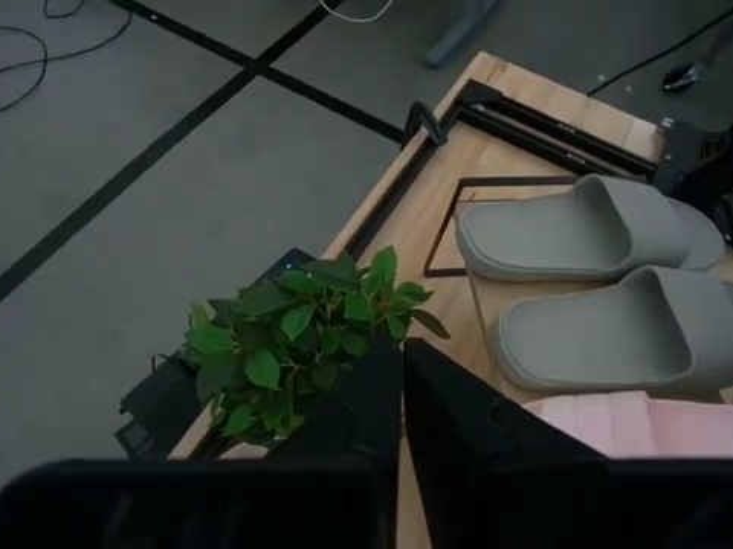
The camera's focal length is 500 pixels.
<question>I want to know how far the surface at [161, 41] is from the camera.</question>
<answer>2.142 metres</answer>
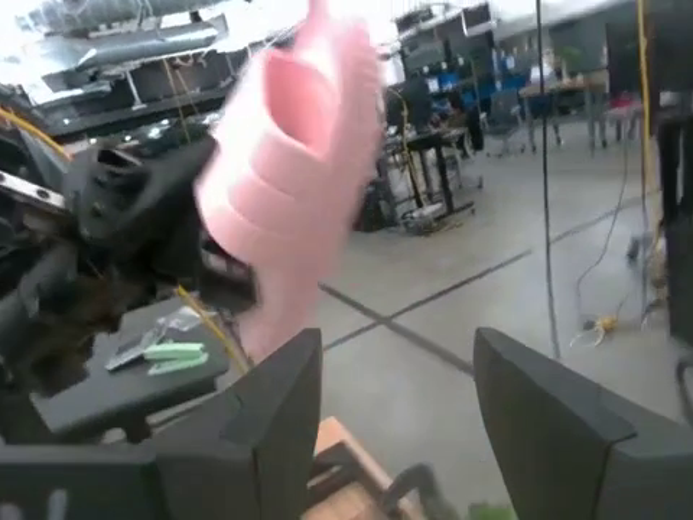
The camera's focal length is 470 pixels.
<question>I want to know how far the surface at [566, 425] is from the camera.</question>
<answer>0.068 metres</answer>
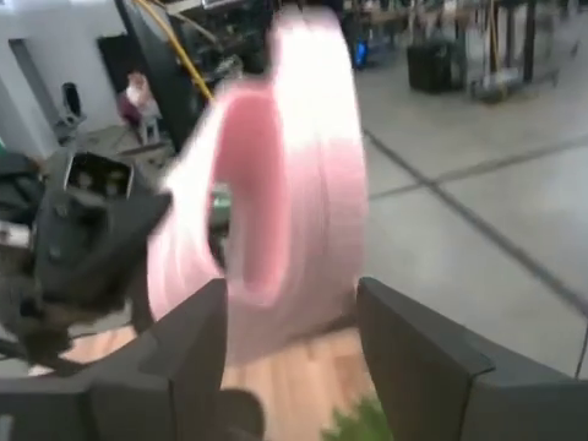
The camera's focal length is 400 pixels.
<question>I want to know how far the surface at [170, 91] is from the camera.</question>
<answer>0.886 metres</answer>
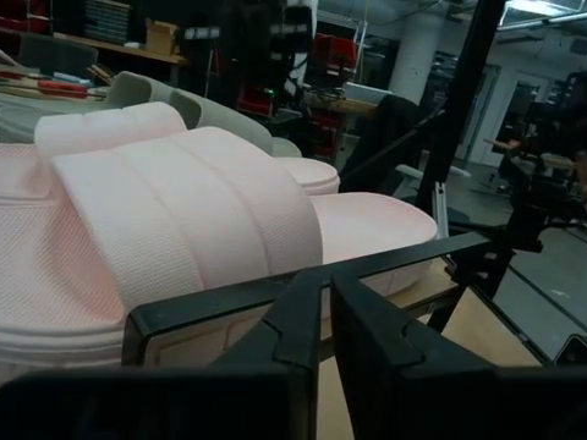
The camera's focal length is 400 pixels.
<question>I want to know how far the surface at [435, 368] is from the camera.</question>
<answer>0.057 metres</answer>
